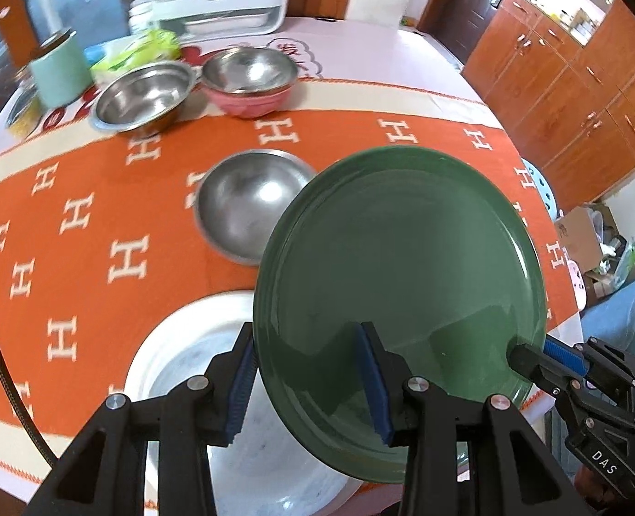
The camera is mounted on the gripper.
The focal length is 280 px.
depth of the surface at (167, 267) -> Approximately 24.5 centimeters.
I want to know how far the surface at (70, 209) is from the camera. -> About 24.2 centimeters from the camera.
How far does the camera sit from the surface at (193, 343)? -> 21.6 centimeters or so.
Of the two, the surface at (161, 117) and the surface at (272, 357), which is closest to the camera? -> The surface at (272, 357) is in front.
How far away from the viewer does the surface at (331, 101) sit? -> 36.7 centimeters from the camera.
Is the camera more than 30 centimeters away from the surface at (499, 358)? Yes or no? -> No
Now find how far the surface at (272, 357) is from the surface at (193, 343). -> Straight line: 13.8 centimeters.
